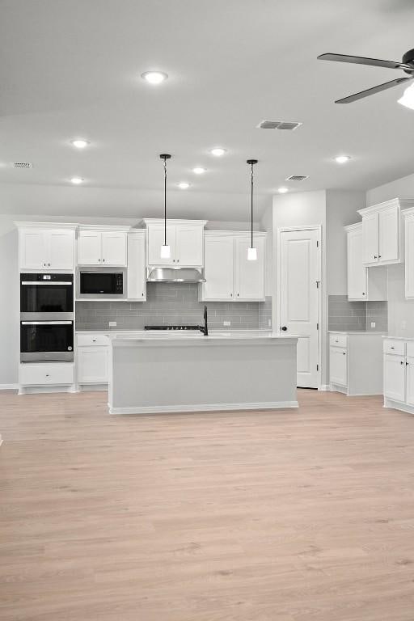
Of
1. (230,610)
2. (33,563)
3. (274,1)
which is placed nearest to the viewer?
(230,610)

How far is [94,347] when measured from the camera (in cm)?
877

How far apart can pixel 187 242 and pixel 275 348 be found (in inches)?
109

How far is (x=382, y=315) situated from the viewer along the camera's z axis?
8523mm

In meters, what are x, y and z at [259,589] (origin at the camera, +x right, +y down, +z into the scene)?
(0.23, 1.19, 2.56)

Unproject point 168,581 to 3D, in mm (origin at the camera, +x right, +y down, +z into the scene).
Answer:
(-169, 1191, 2648)

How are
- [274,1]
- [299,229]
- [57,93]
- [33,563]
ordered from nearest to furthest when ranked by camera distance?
[33,563] < [274,1] < [57,93] < [299,229]

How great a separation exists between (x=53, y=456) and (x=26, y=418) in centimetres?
188

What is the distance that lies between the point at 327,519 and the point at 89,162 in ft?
17.0

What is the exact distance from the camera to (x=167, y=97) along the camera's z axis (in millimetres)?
4941

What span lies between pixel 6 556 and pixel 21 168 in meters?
5.56

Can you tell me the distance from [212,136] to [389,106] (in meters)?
1.77

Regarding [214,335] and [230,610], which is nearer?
[230,610]

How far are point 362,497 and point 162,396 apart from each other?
3417 mm

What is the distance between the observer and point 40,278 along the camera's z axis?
850cm

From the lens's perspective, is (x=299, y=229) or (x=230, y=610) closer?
(x=230, y=610)

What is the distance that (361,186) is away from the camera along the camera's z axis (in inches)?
336

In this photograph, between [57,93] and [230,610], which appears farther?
[57,93]

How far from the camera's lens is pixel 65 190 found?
8617 mm

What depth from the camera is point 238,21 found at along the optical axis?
12.0 feet

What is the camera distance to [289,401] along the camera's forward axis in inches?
285

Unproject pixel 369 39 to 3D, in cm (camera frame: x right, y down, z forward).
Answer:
(106, -176, 391)

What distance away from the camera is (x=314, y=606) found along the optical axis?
242 cm
